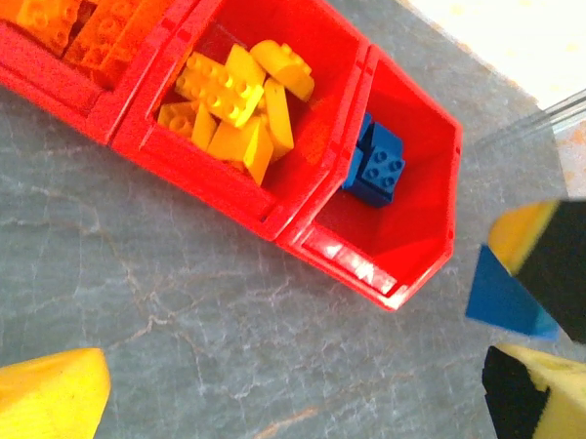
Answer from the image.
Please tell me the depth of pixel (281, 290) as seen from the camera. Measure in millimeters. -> Pixel (281, 290) sits about 293 mm away.
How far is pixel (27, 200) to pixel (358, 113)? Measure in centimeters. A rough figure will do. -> Best guess: 22 cm.
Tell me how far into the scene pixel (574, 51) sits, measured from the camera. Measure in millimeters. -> Close to 634 mm.
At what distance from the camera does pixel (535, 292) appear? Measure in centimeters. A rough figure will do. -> Somewhere near 15 cm.
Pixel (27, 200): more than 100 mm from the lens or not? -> yes
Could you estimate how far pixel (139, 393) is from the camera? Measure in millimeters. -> The camera is 219 mm from pixel (139, 393).
